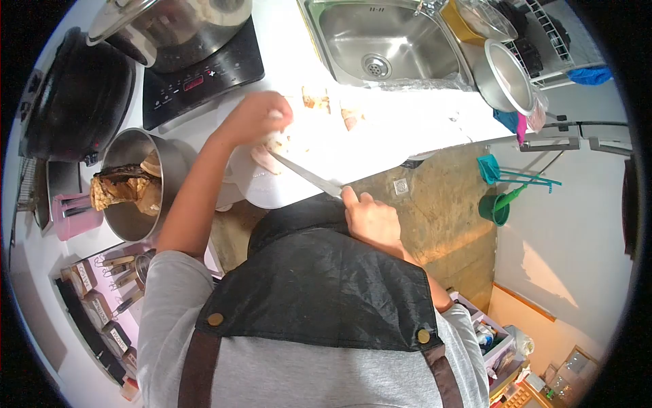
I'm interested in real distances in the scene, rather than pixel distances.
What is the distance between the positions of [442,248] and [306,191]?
4.615 ft

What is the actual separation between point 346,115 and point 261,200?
9.07 inches

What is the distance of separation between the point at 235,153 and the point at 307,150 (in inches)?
5.42

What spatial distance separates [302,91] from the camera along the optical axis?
36.3 cm

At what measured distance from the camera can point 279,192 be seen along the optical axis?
38.6cm

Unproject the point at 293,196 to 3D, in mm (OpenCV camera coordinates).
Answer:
(-51, -18, 391)

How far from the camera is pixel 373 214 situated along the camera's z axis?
11.78 inches

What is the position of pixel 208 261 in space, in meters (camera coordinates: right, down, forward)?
(-0.711, 0.350, 1.156)

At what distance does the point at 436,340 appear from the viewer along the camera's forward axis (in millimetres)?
152

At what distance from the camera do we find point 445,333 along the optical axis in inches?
6.65

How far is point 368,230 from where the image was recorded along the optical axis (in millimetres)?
293

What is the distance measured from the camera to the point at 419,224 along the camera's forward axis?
132.3cm

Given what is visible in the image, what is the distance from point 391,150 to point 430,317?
321mm

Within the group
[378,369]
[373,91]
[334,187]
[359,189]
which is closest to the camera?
[378,369]

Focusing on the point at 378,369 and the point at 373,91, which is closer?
the point at 378,369

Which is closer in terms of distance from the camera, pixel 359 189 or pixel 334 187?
pixel 334 187

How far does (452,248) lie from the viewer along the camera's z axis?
1365mm

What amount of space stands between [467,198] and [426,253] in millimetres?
546

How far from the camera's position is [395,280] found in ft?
0.72

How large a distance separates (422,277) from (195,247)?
0.31 metres

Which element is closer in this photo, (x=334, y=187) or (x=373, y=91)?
(x=334, y=187)

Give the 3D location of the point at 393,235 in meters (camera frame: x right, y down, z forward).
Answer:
(0.112, 0.045, 0.299)

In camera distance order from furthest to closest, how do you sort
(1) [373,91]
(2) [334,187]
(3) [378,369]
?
(1) [373,91]
(2) [334,187]
(3) [378,369]
